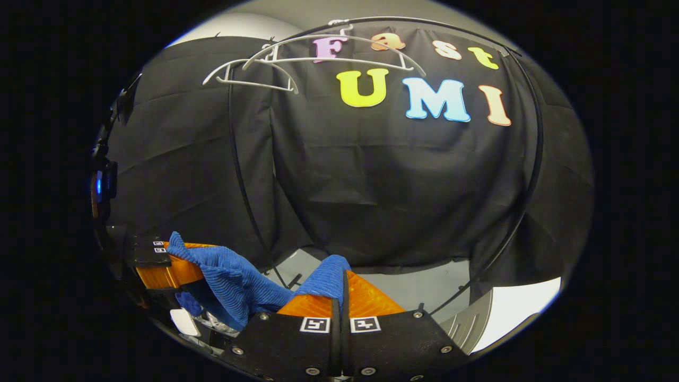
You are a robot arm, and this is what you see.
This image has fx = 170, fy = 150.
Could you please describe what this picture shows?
The picture shows a wide-angle view of a workspace in which black and orange grippers are at a piece of blue ribbed fabric, with hangers and decorative letters against a dark curtain behind.
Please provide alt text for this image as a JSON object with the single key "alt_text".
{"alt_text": "Fisheye view of orange-tipped grippers with blue fabric in front of a black curtain, with white hangers and colourful letters above."}
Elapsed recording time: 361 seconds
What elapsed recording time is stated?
The stated elapsed recording time is 361 seconds.
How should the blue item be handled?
It should be gripped gently and lifted slowly, as it appears to be soft fabric that could snag or slip.
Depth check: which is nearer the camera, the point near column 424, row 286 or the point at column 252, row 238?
the point near column 424, row 286
